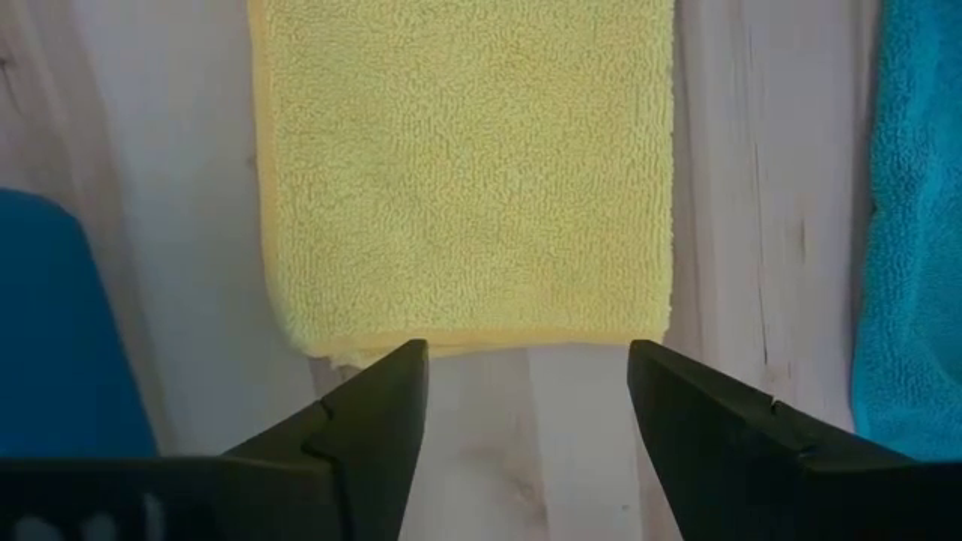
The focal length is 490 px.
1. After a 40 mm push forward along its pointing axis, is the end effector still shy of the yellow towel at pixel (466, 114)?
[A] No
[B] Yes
[B] Yes
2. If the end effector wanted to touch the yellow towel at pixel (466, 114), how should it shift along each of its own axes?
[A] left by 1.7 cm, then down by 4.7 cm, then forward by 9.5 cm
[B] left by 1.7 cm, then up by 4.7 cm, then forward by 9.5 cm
[B] left by 1.7 cm, then up by 4.7 cm, then forward by 9.5 cm
